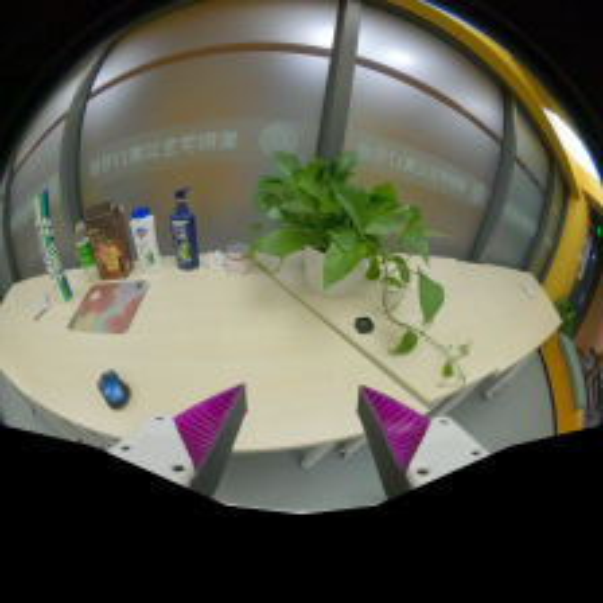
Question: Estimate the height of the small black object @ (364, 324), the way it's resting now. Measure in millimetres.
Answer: It's 21 millimetres tall.

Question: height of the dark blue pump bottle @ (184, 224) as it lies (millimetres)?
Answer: Its top is 180 millimetres up.

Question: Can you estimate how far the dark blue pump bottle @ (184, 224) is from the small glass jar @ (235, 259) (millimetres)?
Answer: It comes to 175 millimetres.

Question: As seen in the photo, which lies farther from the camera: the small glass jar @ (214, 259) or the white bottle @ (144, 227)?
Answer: It's the small glass jar.

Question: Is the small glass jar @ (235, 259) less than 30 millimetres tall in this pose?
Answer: no

